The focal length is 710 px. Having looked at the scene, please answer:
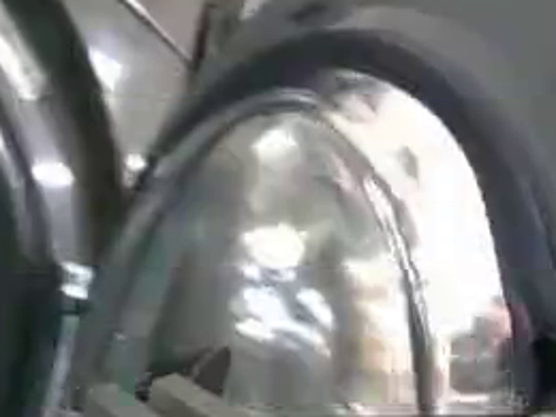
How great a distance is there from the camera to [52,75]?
0.514 meters

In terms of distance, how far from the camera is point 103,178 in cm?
55.7

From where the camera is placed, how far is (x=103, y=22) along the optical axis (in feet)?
1.949

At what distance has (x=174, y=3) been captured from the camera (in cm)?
69.6
